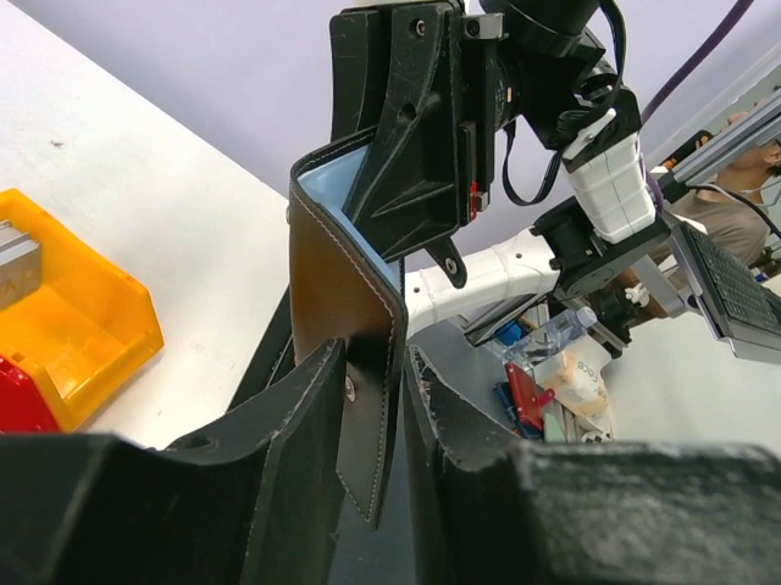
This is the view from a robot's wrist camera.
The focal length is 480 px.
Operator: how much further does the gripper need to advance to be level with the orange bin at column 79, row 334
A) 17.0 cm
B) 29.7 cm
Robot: A
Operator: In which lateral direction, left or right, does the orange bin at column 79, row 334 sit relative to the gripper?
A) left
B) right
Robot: A
